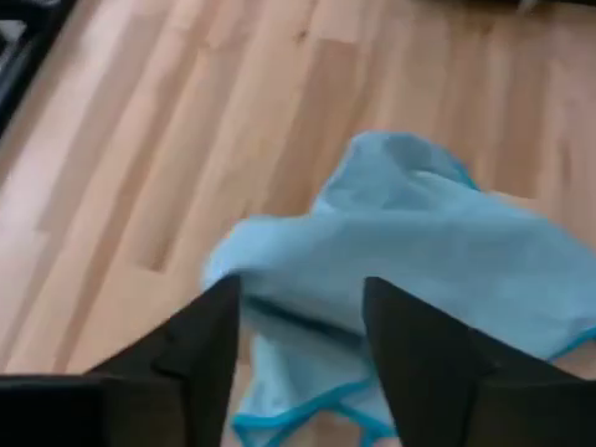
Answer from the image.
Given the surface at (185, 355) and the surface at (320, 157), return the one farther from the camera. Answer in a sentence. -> Checking the surface at (185, 355) against the surface at (320, 157), the farther from the camera turns out to be the surface at (320, 157).
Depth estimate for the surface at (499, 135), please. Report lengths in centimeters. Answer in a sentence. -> The depth at the surface at (499, 135) is 33.7 cm.
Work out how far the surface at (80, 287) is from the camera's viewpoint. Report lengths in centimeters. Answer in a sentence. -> The surface at (80, 287) is at a depth of 29.2 cm.
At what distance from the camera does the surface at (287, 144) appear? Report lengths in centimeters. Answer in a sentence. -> The estimated depth of the surface at (287, 144) from the camera is 33.4 cm.
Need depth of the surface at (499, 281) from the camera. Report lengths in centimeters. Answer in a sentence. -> In camera coordinates, the surface at (499, 281) has a depth of 28.8 cm.
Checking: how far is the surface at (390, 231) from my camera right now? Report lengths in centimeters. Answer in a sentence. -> The camera is separated from the surface at (390, 231) by 26.3 cm.
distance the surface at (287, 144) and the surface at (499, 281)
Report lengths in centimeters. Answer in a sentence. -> The Euclidean distance from the surface at (287, 144) to the surface at (499, 281) measures 18.9 cm.
